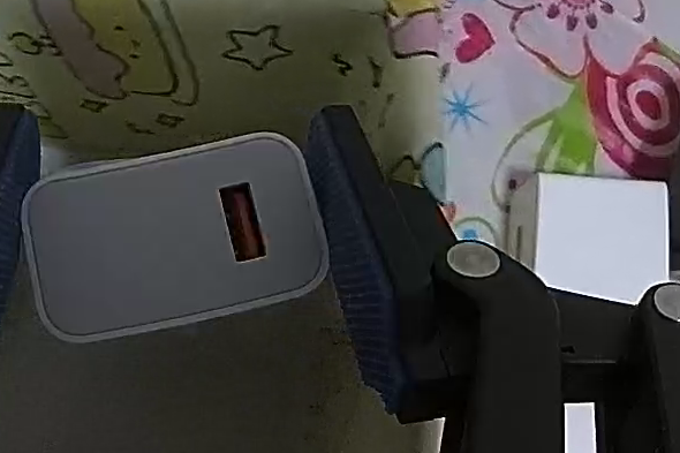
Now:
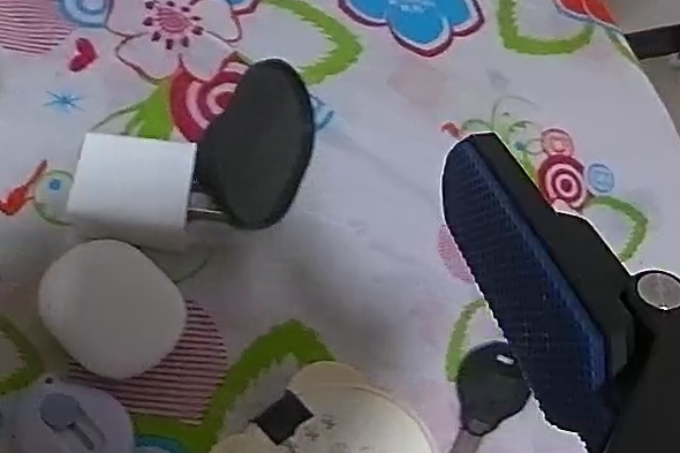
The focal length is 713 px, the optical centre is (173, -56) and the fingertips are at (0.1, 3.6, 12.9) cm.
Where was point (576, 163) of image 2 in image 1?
out of view
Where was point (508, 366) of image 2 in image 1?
out of view
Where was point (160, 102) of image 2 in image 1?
[579, 108]
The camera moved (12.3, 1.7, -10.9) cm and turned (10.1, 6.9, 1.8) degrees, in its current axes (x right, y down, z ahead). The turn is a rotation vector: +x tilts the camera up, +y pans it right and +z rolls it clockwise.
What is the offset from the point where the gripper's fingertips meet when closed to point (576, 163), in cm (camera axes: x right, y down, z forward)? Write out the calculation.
Match in image 1: out of view, so can't triangulate
Depth by eye ≈ 29.0 cm
Right of the camera ≈ 19.3 cm
Down from the camera ≈ 10.5 cm
From the fingertips = (right, down, depth) - fingertips = (19.3, 10.5, 29.0) - (0.1, 3.6, 12.9) = (19.2, 6.9, 16.1) cm
Between the fingers? no
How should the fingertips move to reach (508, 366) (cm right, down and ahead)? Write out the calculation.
Match in image 1: out of view, so can't triangulate
Depth by eye ≈ 21.8 cm
Right of the camera ≈ 13.0 cm
Down from the camera ≈ 16.4 cm
From the fingertips = (right, down, depth) - fingertips = (13.0, 16.4, 21.8) - (0.1, 3.6, 12.9) = (12.9, 12.8, 8.9) cm
Between the fingers? no
